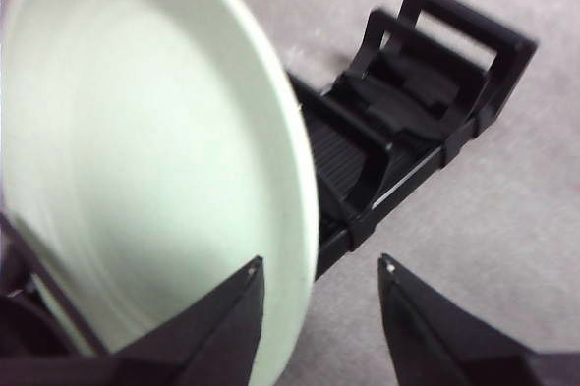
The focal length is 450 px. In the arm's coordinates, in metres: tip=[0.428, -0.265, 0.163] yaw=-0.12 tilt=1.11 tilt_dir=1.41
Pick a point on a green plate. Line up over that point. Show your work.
Green plate: at (148, 140)
Going straight down, the gripper lands at: (320, 282)
Error right in the image ≈ -0.075 m
Error up in the image ≈ 0.080 m
Image right, in the arm's axes = (cos(yaw), sin(yaw)) = (cos(-0.12), sin(-0.12)) = (0.993, -0.120)
Image up, in the arm's axes = (-sin(yaw), cos(yaw)) = (0.120, 0.993)
Move = error right * image right + error up * image up = -0.075 * (0.993, -0.120) + 0.080 * (0.120, 0.993) = (-0.065, 0.088) m
New position = tip + move = (0.428, -0.265) + (-0.065, 0.088) = (0.363, -0.177) m
Distance to move = sqrt((-0.065)^2 + 0.088^2) = 0.109 m
Already lined up (within 0.02 m)? 0.109 >= 0.02, so no
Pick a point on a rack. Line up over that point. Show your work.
Rack: at (413, 111)
Going straight down, the gripper lands at: (320, 282)
Error right in the image ≈ 0.084 m
Error up in the image ≈ 0.216 m
Image right, in the arm's axes = (cos(yaw), sin(yaw)) = (cos(-0.12), sin(-0.12)) = (0.993, -0.120)
Image up, in the arm's axes = (-sin(yaw), cos(yaw)) = (0.120, 0.993)
Move = error right * image right + error up * image up = 0.084 * (0.993, -0.120) + 0.216 * (0.120, 0.993) = (0.109, 0.204) m
New position = tip + move = (0.428, -0.265) + (0.109, 0.204) = (0.537, -0.061) m
Distance to move = sqrt(0.109^2 + 0.204^2) = 0.231 m
Already lined up (within 0.02 m)? 0.231 >= 0.02, so no
